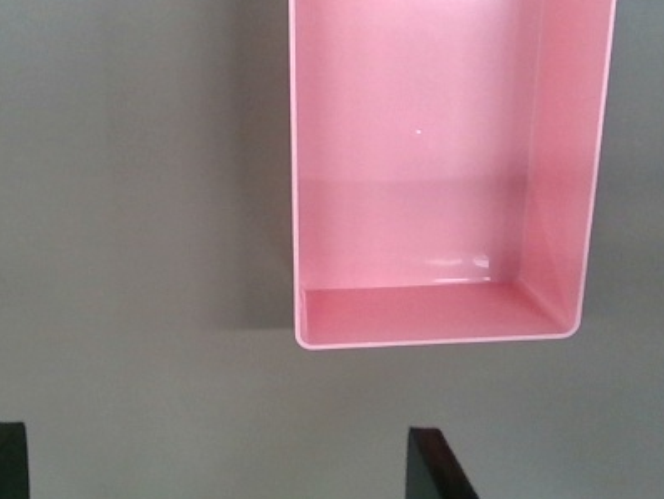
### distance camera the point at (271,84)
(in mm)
About 566 mm from the camera.

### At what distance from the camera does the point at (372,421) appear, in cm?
Roughly 69.6 cm from the viewpoint.

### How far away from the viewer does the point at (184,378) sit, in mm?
Around 651 mm.

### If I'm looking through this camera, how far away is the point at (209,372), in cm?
Maybe 65.3 cm.

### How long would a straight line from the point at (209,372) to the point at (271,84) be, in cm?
Looks like 29.4 cm.

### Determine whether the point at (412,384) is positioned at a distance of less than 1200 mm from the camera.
Yes

